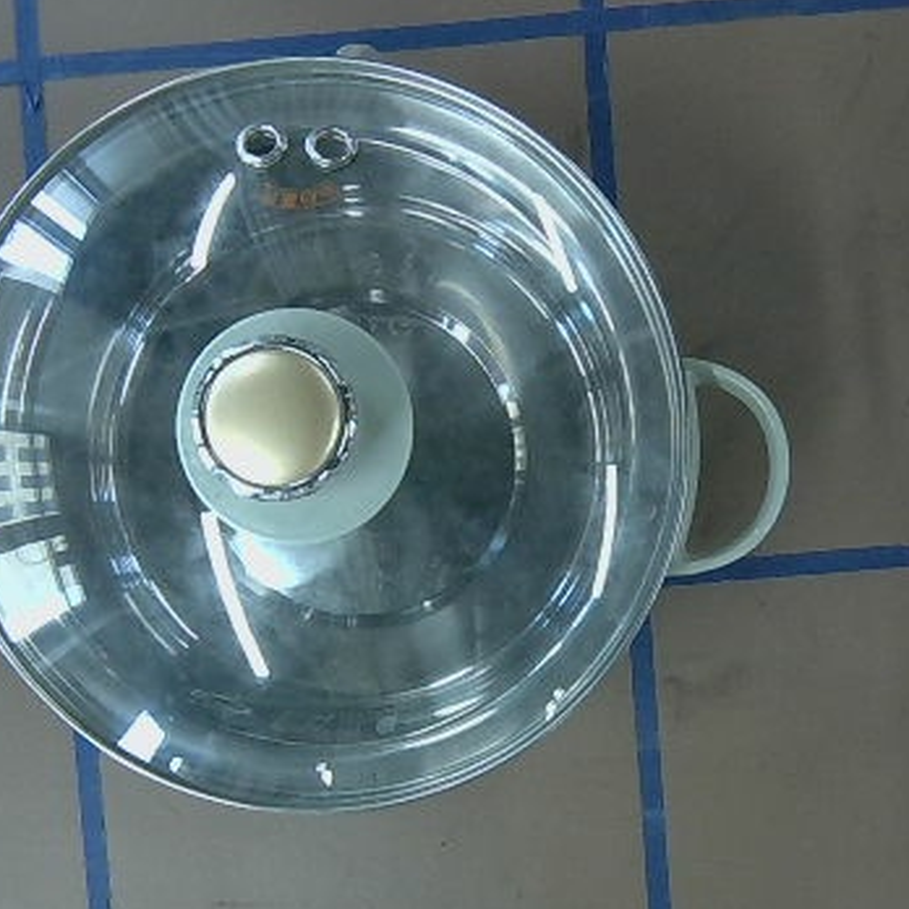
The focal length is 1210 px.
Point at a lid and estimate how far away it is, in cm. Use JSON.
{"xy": [317, 455], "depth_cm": 32.5}
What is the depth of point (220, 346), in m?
0.34
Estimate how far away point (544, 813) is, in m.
0.53
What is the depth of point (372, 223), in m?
0.43
